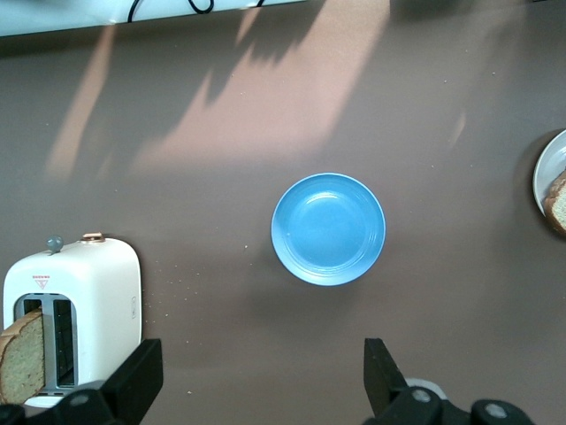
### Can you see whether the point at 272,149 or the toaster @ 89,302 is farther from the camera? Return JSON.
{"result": "point at 272,149"}

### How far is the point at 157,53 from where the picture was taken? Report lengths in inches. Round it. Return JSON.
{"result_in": 24}

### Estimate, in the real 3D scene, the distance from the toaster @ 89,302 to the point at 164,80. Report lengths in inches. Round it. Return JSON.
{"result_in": 15}

